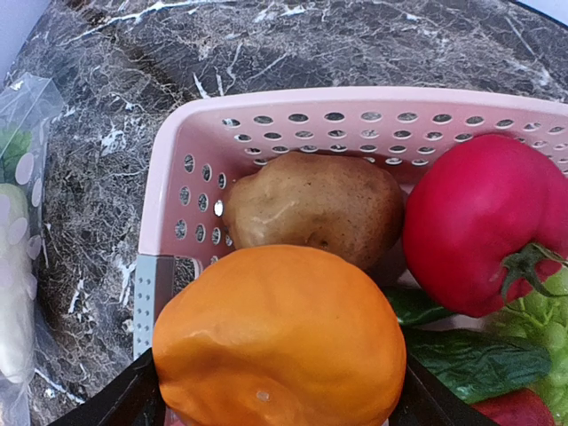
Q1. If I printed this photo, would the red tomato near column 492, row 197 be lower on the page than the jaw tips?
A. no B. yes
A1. A

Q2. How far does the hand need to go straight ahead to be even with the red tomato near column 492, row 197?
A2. 1.8cm

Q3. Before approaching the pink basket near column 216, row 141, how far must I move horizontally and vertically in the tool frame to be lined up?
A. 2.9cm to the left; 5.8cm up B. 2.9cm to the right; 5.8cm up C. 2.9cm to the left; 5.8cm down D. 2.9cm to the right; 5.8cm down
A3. A

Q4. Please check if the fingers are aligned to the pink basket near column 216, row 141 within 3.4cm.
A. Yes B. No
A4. B

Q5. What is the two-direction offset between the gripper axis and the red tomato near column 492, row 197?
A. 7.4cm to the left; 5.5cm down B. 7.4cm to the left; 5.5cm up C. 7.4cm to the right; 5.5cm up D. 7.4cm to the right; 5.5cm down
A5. C

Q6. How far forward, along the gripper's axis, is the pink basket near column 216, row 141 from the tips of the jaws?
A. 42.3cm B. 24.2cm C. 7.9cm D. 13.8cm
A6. C

